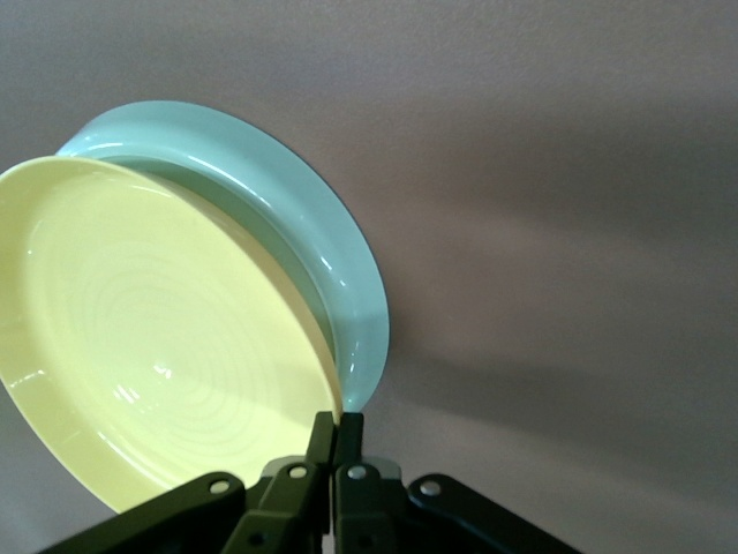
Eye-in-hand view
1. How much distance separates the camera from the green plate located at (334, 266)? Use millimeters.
Estimated at 175 mm.
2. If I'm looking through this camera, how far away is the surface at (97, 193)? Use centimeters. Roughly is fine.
17 cm, roughly.
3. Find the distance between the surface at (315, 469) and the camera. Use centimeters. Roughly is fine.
The camera is 12 cm from the surface at (315, 469).
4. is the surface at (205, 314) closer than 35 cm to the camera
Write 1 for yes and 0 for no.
1
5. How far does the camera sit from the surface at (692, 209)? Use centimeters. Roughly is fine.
The surface at (692, 209) sits about 14 cm away.
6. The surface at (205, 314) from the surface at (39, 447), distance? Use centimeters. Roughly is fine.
Roughly 26 cm.
